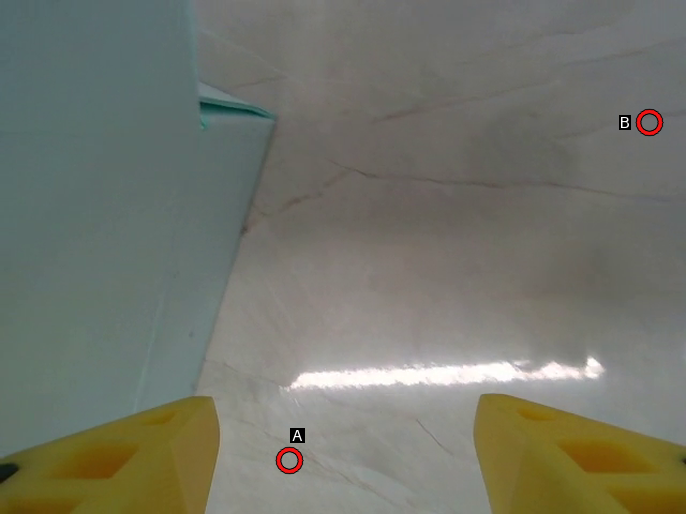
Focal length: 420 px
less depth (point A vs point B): point B
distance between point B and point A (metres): 0.163
